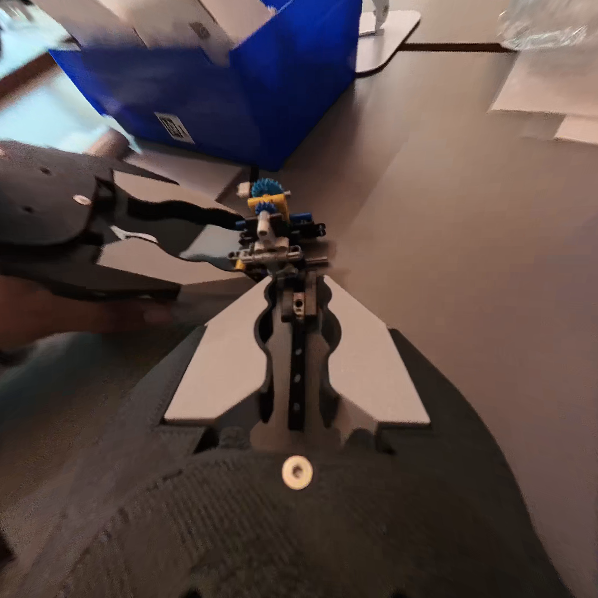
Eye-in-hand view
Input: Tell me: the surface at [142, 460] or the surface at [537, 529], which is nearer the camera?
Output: the surface at [142, 460]
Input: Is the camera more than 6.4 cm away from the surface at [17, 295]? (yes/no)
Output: yes
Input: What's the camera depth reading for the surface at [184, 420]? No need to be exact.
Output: about 6 cm
